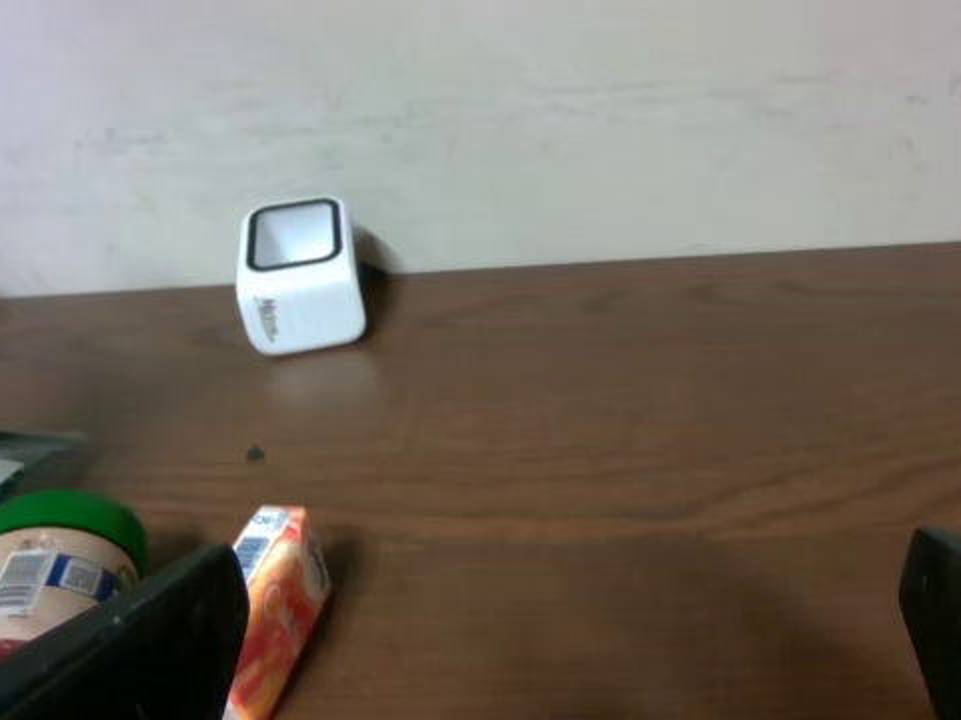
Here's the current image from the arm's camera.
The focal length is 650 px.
Say the depth of the jar. Answer in m.
Answer:
0.249
left or right of the gripper, the jar?
Answer:
left
